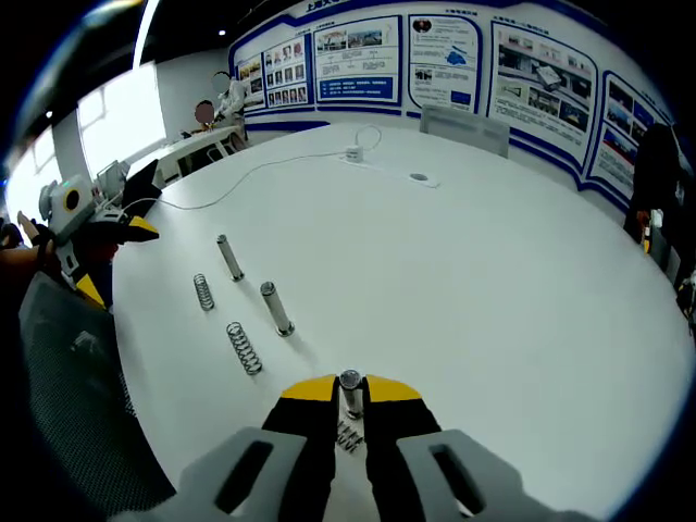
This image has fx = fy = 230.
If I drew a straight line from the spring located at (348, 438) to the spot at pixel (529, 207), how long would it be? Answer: 0.534 m
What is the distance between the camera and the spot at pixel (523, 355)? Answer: 0.163 m
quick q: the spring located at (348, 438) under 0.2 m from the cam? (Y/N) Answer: Y
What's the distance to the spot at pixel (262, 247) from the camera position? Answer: 0.284 m
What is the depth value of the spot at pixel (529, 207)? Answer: 0.383 m
